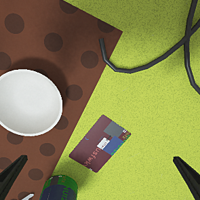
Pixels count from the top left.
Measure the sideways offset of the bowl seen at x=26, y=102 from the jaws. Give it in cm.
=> Left by 9.7 cm.
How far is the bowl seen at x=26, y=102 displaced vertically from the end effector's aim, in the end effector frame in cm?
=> Up by 0.2 cm.
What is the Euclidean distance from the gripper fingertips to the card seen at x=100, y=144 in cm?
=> 11.9 cm.
